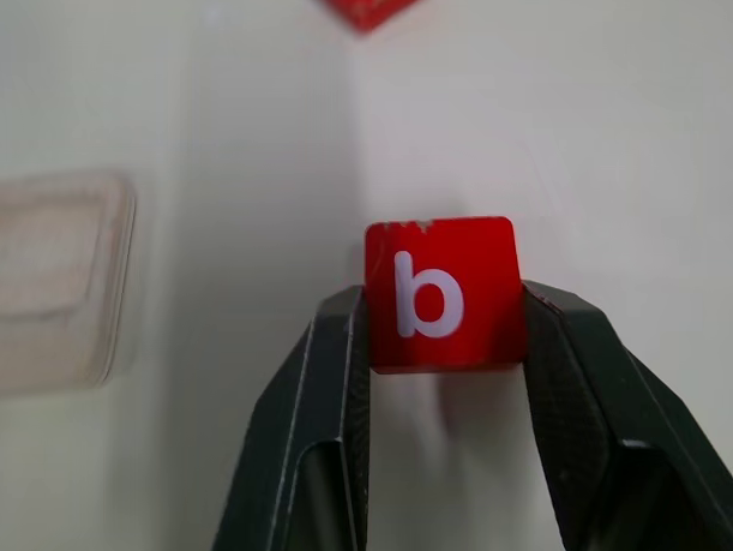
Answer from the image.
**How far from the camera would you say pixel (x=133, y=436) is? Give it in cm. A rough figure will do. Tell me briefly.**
The depth is 10 centimeters.

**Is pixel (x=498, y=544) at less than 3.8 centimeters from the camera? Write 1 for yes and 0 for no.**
0

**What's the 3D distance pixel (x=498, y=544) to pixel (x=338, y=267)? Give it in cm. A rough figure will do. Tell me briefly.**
Somewhere around 6 centimeters.

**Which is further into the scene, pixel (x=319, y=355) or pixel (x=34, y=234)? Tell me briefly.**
Probably pixel (x=34, y=234).

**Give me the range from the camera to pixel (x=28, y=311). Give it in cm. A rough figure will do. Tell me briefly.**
Its depth is about 11 centimeters.

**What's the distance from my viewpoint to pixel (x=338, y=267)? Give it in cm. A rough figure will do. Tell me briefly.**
11 centimeters, roughly.

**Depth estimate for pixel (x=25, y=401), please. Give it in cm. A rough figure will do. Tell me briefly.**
It's roughly 11 centimeters from the lens.

